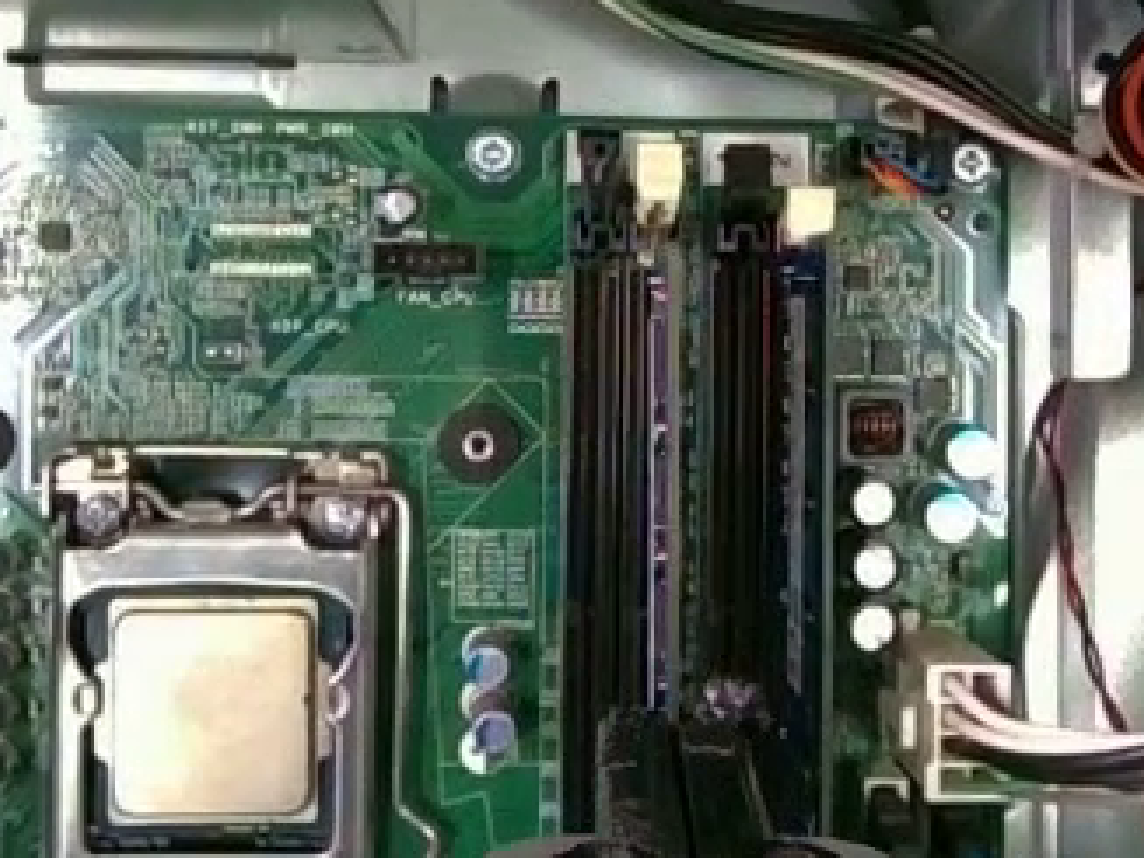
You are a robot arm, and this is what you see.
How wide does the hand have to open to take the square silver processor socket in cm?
3cm.
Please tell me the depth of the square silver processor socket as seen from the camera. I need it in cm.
20cm.
